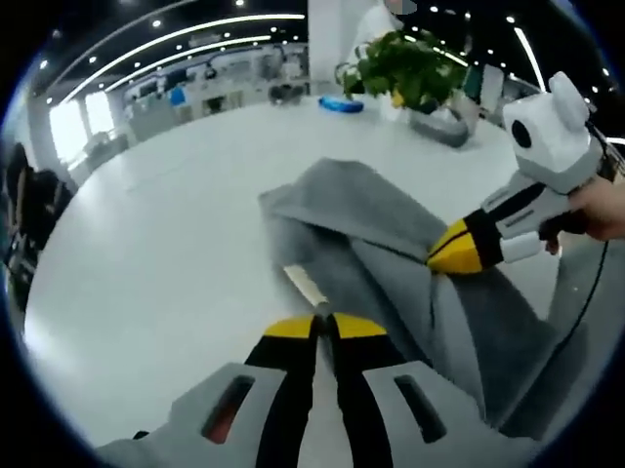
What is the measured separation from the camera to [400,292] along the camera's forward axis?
5.38 inches

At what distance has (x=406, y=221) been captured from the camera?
0.191m

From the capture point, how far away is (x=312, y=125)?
51.2cm

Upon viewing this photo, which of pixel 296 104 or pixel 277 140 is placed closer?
pixel 277 140

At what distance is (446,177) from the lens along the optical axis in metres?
0.307

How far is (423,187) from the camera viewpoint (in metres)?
0.280

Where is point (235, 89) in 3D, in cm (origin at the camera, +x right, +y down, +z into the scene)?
(-112.9, -186.1, 216.1)

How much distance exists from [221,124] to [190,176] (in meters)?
0.417

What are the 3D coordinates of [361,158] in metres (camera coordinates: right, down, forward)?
(0.074, -0.122, 0.347)

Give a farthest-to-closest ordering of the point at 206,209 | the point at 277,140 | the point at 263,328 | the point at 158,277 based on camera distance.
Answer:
the point at 277,140 > the point at 206,209 > the point at 158,277 > the point at 263,328

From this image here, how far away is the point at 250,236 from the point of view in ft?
0.692

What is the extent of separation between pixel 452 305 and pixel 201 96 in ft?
10.739

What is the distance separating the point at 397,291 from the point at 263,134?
19.01 inches

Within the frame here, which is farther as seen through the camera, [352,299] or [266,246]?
[266,246]

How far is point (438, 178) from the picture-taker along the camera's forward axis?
303 mm

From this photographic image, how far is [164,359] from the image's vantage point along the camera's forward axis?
107mm

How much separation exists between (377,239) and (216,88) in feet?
10.571
